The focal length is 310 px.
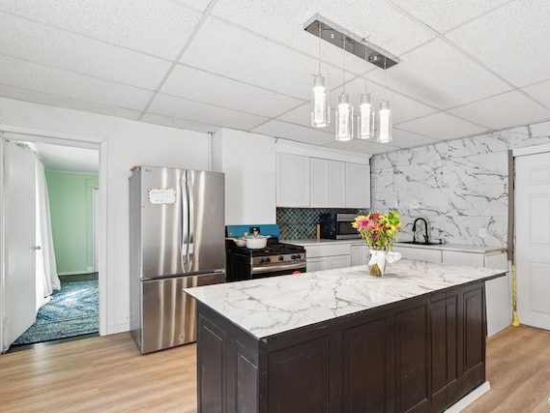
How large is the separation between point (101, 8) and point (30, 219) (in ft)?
10.1

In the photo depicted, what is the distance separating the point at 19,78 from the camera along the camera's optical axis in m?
2.52

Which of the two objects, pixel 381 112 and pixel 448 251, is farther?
pixel 448 251

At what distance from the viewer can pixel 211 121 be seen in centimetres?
362

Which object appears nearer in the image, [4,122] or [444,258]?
[4,122]

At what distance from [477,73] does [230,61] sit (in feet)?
6.16

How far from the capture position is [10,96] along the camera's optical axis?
9.57 feet

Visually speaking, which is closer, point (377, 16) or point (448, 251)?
point (377, 16)

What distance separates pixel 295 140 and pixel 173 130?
166cm

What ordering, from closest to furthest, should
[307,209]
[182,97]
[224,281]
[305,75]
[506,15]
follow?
[506,15] < [305,75] < [182,97] < [224,281] < [307,209]

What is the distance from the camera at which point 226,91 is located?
275 cm

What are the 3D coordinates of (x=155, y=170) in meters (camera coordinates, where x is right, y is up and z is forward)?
(-1.17, 0.35, 3.07)

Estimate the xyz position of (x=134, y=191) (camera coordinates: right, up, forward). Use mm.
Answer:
(-1456, 151, 3257)

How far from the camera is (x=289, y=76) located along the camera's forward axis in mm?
2457

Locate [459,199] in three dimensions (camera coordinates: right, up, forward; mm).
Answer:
(2605, 95, 4402)

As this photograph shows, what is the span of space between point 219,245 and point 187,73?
179 cm

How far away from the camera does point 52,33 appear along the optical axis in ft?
6.17

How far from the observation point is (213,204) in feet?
11.1

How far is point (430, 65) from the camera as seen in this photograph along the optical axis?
2255 mm

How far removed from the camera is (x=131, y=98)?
2.93 m

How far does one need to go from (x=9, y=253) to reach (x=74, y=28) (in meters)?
2.44

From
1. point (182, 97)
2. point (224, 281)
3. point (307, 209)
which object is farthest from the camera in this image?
point (307, 209)

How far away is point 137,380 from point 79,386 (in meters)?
0.42
